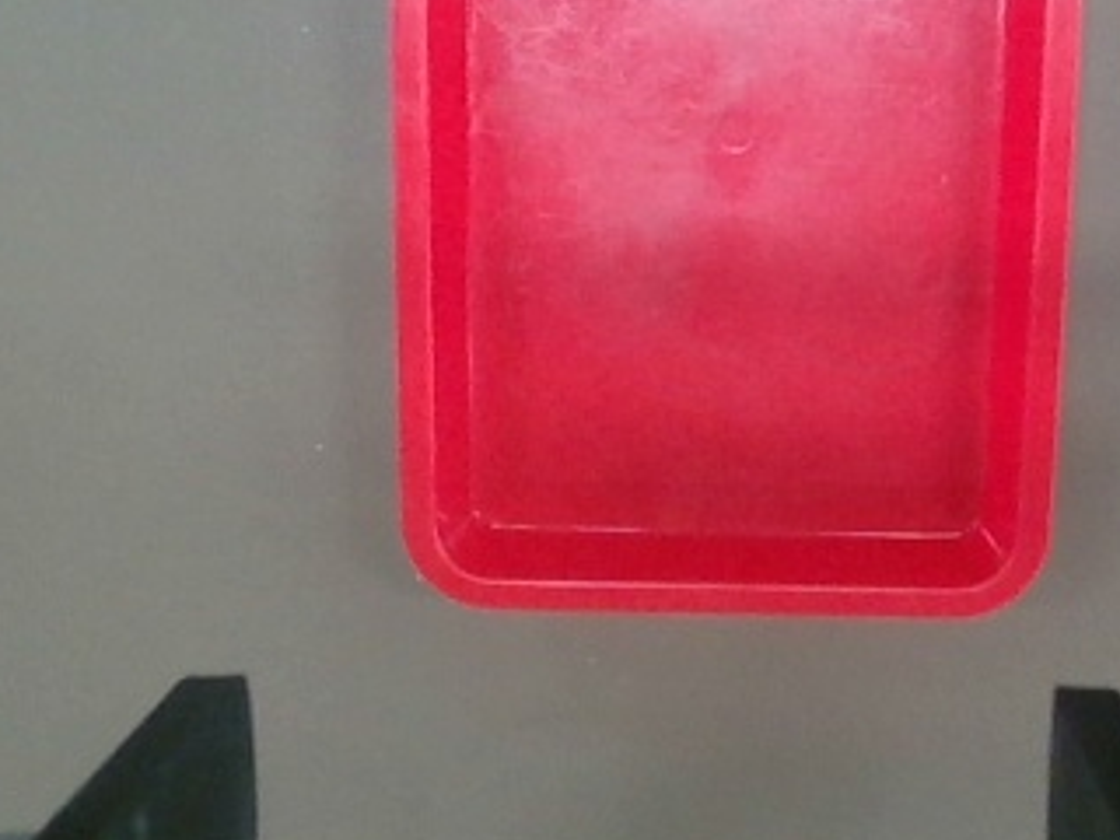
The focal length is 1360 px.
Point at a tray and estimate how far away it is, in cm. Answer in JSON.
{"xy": [740, 26], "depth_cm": 55.1}
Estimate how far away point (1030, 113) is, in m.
0.542
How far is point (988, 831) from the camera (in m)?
0.603
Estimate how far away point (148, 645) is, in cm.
59.0
